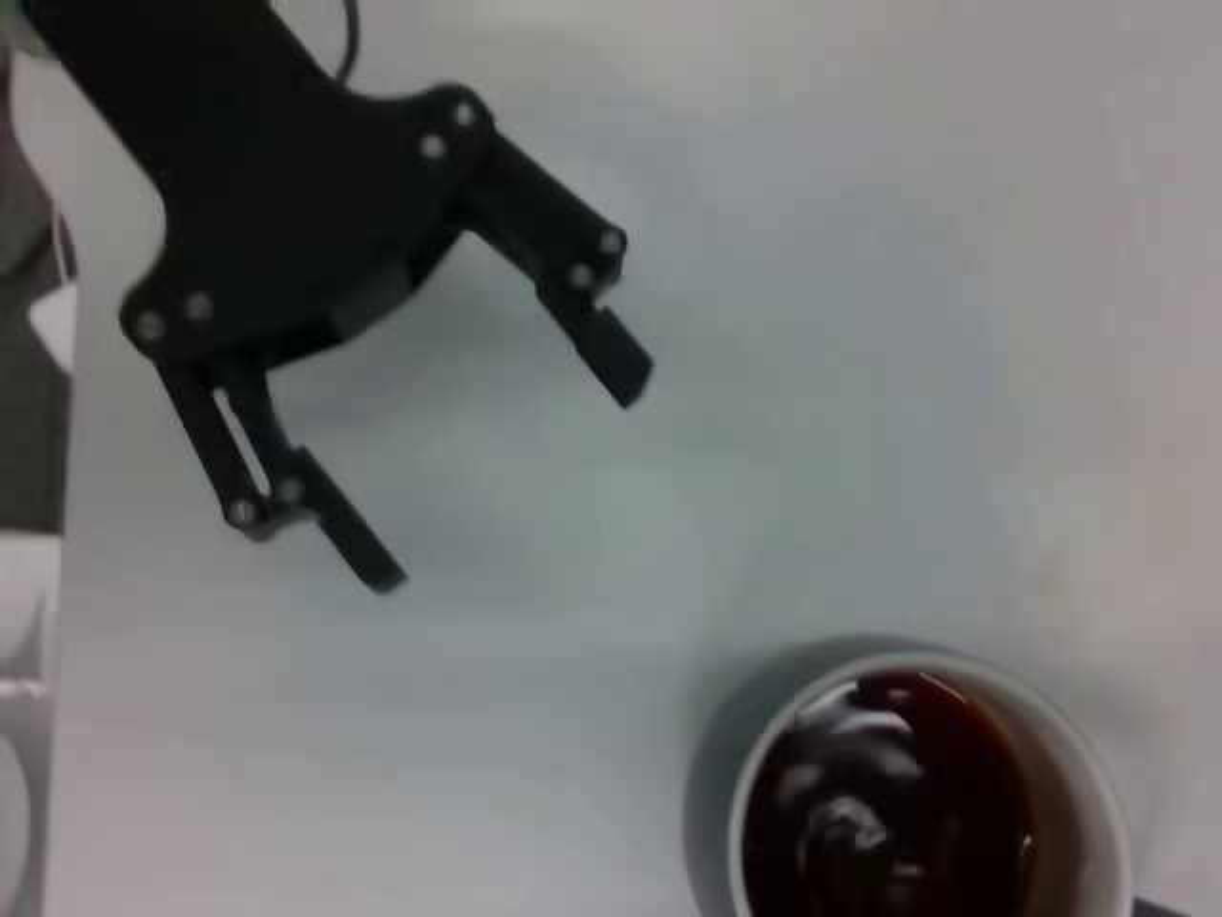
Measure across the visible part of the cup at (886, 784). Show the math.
True span ≈ 9.2 cm
Edge pixels: (736, 784), (1104, 784)
Span in pixels = 1104 - 736 = 368 px
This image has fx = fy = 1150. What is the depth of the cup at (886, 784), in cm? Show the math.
Depth = focal length · true span / span in pixels = 1150 · 9.2 / 368 = 28.8 cm
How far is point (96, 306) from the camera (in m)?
0.34
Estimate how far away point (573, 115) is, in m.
0.36
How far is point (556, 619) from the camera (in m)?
0.32
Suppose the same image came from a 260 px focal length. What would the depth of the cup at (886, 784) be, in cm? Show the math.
Depth = focal length · true span / span in pixels = 260 · 9.2 / 368 = 6.5 cm
